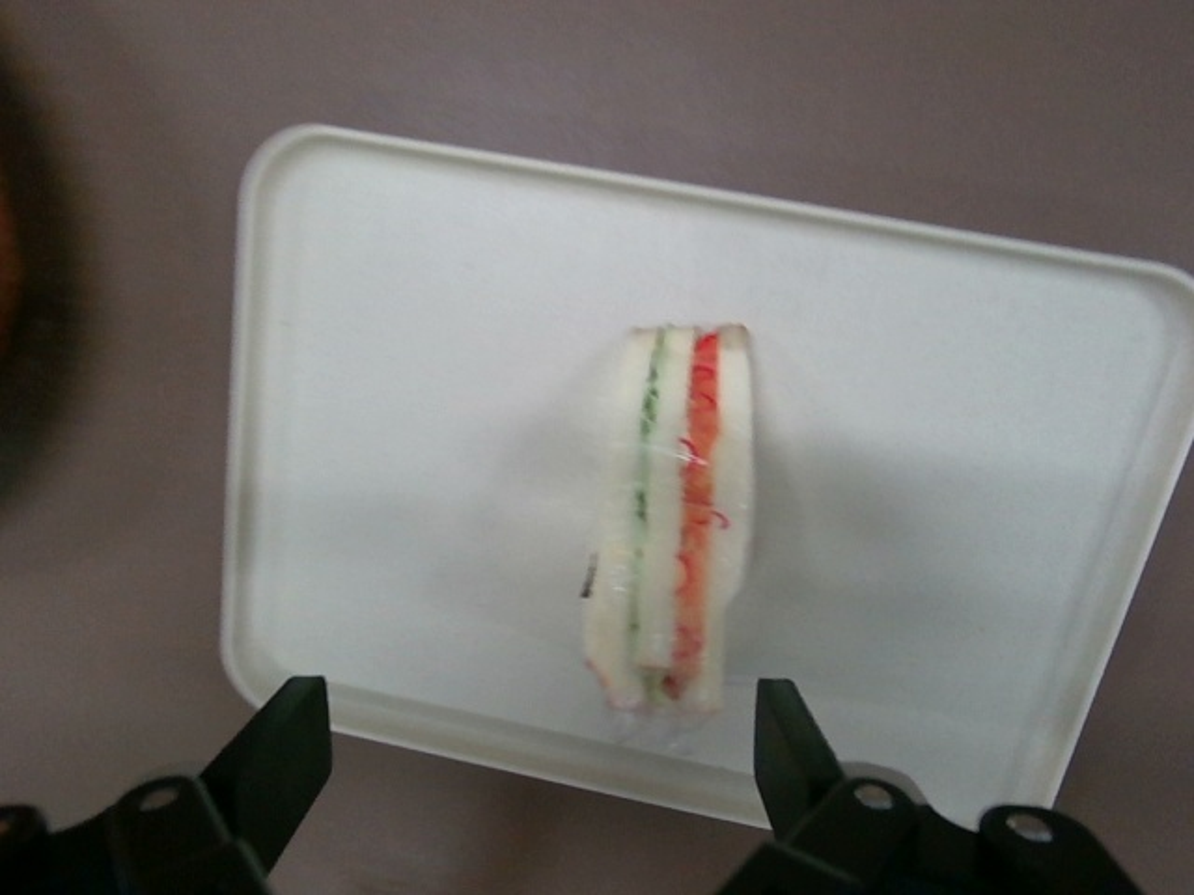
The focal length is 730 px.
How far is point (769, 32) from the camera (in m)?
0.265
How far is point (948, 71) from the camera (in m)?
0.260
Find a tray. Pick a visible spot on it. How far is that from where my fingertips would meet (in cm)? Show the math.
Where the fingertips would meet: at (548, 688), depth ≈ 16.3 cm
Tray: at (413, 373), depth ≈ 31.0 cm
Ahead = object depth - fingertip depth = 31.0 - 16.3 = 14.7 cm
Right of the fingertips ≈ -6.9 cm
Down from the fingertips ≈ -8.8 cm
Total distance = √(ahead² + right² + down²) = √(14.7² + (-6.9)² + (-8.8)²) = 18.5 cm
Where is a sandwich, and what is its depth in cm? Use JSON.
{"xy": [676, 524], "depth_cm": 23.9}
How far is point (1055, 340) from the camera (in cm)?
27.6
